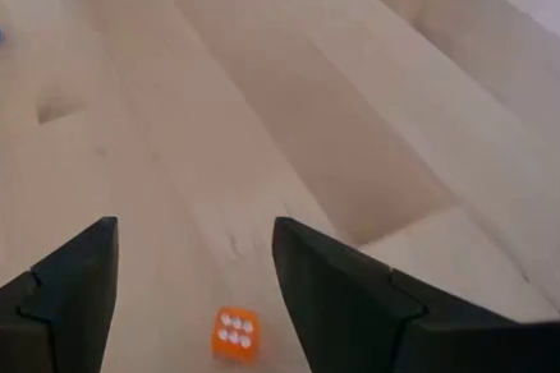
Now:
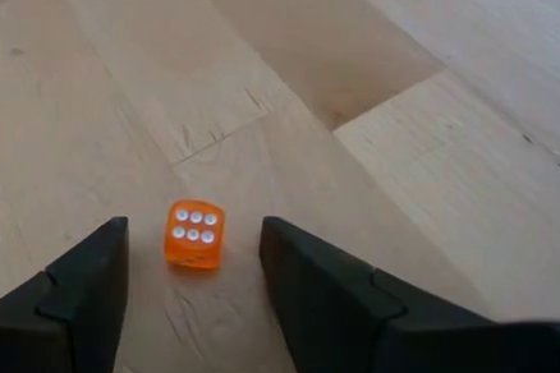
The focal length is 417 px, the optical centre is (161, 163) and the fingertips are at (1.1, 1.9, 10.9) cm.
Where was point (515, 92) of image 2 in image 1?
[520, 234]
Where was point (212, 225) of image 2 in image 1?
[249, 332]
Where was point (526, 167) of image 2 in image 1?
[524, 306]
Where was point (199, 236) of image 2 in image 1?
[239, 340]
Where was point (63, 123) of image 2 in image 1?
[134, 220]
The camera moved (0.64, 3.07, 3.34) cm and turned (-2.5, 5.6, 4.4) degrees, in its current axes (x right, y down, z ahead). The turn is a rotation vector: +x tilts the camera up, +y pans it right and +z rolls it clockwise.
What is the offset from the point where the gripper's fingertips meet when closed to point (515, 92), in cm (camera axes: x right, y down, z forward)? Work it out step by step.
Same point in image 1: (520, 234)
Lens distortion: small
Without the rotation = (520, 234) rotated by (2.5, -5.6, -4.4) degrees = (456, 187)
Shift in y = 187 - 92 = 95 px
Pixels from centre = 187 - 163 = 24 px
Depth = (focal length * move down - pixels from centre * move ahead) / shift = (417 * 3.07 - 24 * 3.34) / 95 = (1280.19 - 80.16) / 95 = 1200.03 / 95 = 12.6 cm
Right of the camera = (x - centre x) * depth / focal length = (515 - 161) * 12.6 / 417 = 10.7 cm
Down from the camera = (y - centre y) * depth / focal length = (92 - 163) * 12.6 / 417 = -2.1 cm
From the fingertips = (right, down, depth) - fingertips = (10.7, -2.1, 12.6) - (1.1, 1.9, 10.9) = (9.6, -4.0, 1.7) cm
If I closed now, would that point be between the fingertips? no
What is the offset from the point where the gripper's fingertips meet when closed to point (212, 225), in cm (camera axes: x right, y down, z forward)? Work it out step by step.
Same point in image 1: (249, 332)
Lens distortion: small
Without the rotation = (249, 332) rotated by (2.5, -5.6, -4.4) degrees = (218, 303)
Shift in y = 303 - 225 = 78 px
Pixels from centre = 303 - 163 = 140 px
Depth = (focal length * move down - pixels from centre * move ahead) / shift = (417 * 3.07 - 140 * 3.34) / 78 = (1280.19 - 467.6) / 78 = 812.59 / 78 = 10.4 cm
Right of the camera = (x - centre x) * depth / focal length = (212 - 161) * 10.4 / 417 = 1.3 cm
Down from the camera = (y - centre y) * depth / focal length = (225 - 163) * 10.4 / 417 = 1.5 cm
From the fingertips = (right, down, depth) - fingertips = (1.3, 1.5, 10.4) - (1.1, 1.9, 10.9) = (0.2, -0.4, -0.5) cm
If I closed now, would that point be between the fingertips? yes
